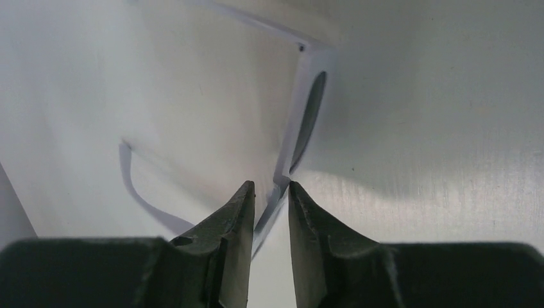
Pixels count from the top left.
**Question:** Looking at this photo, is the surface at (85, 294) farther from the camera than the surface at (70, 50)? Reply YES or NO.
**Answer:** NO

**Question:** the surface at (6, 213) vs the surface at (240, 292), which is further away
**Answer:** surface at (6, 213)

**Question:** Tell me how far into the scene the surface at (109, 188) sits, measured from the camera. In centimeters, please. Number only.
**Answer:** 27.7

